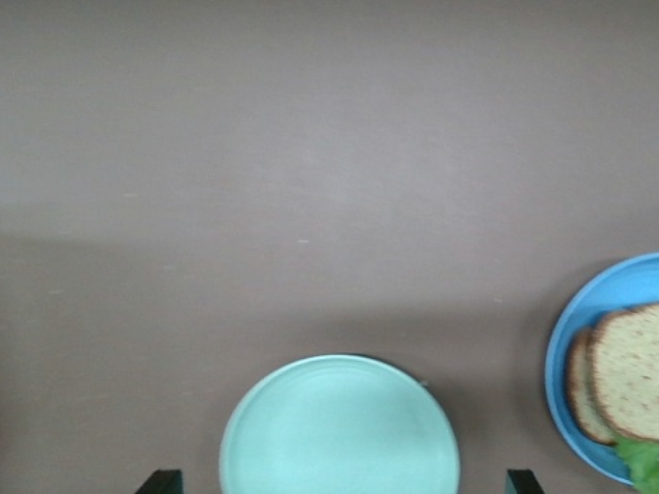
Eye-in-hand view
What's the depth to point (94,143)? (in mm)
About 491 mm.
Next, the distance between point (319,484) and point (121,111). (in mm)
About 366 mm.
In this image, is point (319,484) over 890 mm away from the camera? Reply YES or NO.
NO.
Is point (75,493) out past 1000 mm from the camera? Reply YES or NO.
NO.
